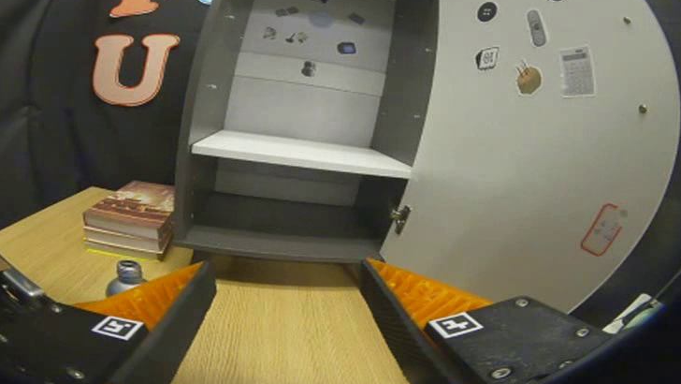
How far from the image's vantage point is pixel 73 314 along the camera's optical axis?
0.195ft

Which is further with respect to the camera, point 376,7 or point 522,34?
point 376,7

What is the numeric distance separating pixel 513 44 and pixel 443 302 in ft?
1.065

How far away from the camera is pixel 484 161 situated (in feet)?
1.079

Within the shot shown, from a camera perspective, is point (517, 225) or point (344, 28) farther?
point (344, 28)

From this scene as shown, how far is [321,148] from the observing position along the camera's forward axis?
2.079ft

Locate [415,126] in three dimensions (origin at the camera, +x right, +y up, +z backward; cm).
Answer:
(14.5, 13.3, -53.6)

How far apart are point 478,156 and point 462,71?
148 millimetres

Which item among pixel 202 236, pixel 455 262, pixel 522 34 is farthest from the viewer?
pixel 202 236

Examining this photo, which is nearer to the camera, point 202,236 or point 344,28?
point 202,236

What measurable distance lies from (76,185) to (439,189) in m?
1.139

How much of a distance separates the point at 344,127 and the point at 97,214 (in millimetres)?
643

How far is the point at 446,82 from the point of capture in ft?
1.375

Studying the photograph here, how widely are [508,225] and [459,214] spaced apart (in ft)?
0.308

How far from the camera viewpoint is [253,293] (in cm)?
54.5

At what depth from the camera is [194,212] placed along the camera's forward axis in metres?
0.524

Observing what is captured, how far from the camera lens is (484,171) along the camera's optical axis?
329 millimetres

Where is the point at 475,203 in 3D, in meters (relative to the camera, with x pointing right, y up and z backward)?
(0.167, -0.021, -0.339)

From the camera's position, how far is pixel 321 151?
58.3 cm

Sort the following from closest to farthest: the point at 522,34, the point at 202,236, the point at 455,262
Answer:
the point at 522,34, the point at 455,262, the point at 202,236

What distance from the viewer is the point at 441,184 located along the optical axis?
421mm

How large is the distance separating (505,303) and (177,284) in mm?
132

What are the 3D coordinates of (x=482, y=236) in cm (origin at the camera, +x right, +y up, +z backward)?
(16.7, -6.3, -31.7)
